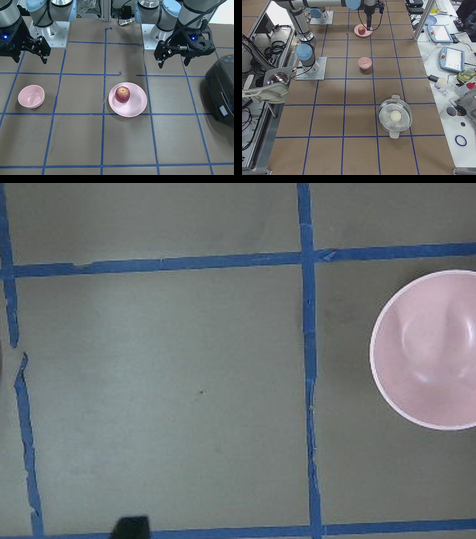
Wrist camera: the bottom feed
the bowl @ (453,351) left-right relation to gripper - Right.
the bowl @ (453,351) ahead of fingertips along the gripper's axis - 307 mm.
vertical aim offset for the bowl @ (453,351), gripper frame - Up: 1 mm.
